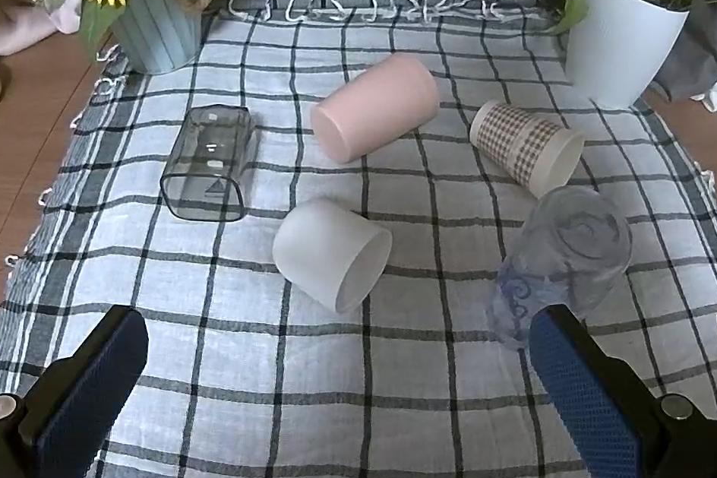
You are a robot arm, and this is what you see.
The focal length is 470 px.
[request] I'm curious, is the pink cup at column 374, row 119 narrower than 1.2 inches? Yes or no?
[reply] No.
[request] Camera directions only: what left/right, up/down and forward/back move takes the white cup at column 333, row 254 to the pink cup at column 374, row 119? (in inches) Positive means right and up and forward.
[reply] (1.4, 4.0, 4.4)
[request] Does the potted plant have to move left or right to be centred horizontally in the picture?
[reply] left
[request] From the viewpoint of the camera, is the checked paper cup at column 526, row 147 to the right or left of the pink cup at column 374, row 119?
[reply] right
